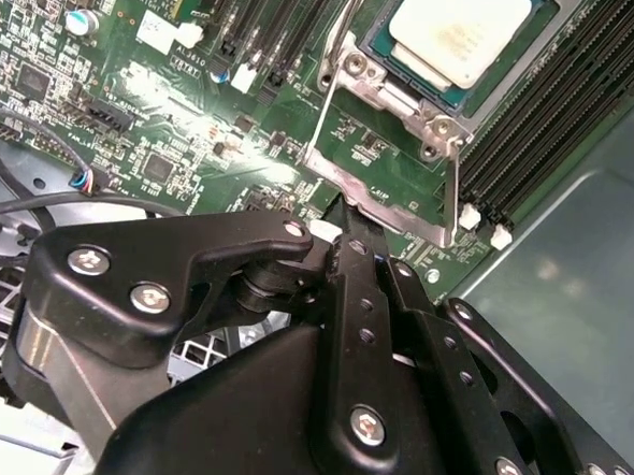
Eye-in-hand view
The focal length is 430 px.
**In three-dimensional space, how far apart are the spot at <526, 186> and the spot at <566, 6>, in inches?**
approx 2.9 in

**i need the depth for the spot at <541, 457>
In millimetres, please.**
88 mm from the camera.

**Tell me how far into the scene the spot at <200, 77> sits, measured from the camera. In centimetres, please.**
17.7 cm.

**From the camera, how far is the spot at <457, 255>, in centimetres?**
I'd estimate 22.2 cm.

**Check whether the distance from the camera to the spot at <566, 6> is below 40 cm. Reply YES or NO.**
YES

